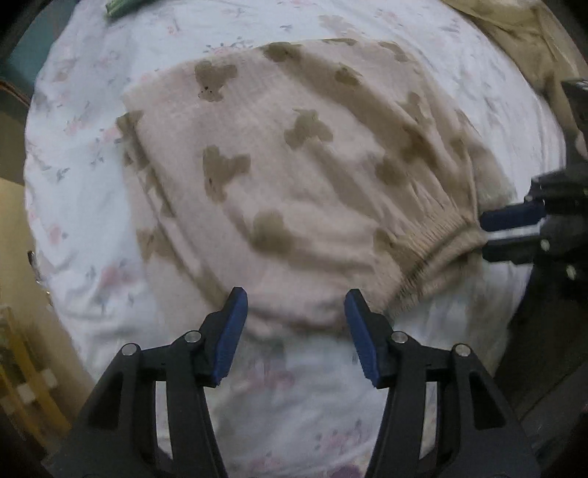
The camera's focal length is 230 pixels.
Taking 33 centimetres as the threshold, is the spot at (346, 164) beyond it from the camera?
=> no
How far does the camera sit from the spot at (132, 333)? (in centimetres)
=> Its depth is about 11.9 centimetres.
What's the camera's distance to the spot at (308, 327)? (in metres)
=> Somewhere near 0.137 metres.
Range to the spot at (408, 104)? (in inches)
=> It's roughly 6.3 inches from the lens.
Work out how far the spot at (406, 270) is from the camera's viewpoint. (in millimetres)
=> I'd say 140 millimetres.
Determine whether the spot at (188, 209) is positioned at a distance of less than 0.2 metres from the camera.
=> yes
